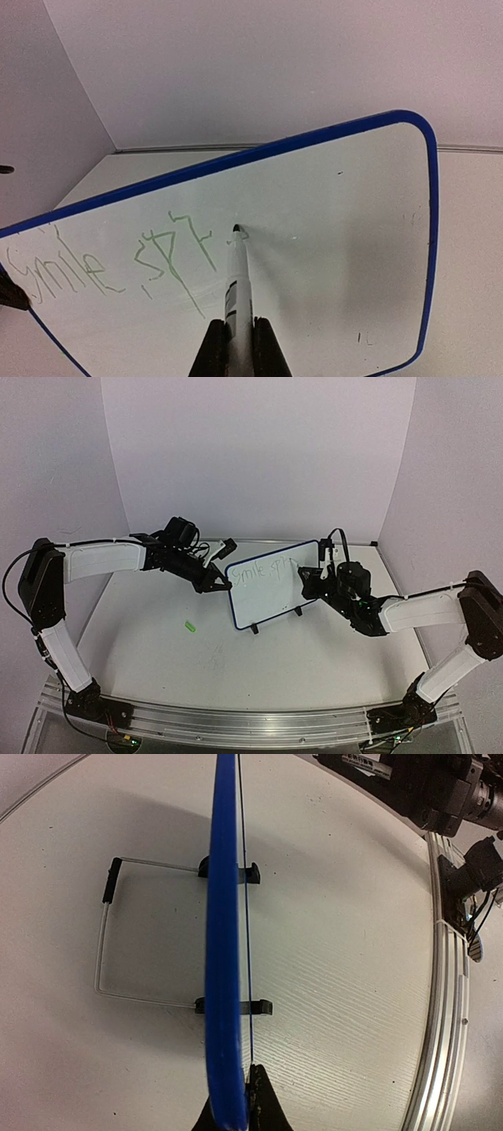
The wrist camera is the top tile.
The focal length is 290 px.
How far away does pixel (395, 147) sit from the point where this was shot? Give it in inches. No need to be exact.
5

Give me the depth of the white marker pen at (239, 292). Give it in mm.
100

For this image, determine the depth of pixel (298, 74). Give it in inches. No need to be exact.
19

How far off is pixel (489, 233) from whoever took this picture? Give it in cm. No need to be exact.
27

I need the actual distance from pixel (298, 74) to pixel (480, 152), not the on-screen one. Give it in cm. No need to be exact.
36

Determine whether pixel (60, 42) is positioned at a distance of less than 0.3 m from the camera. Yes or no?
No

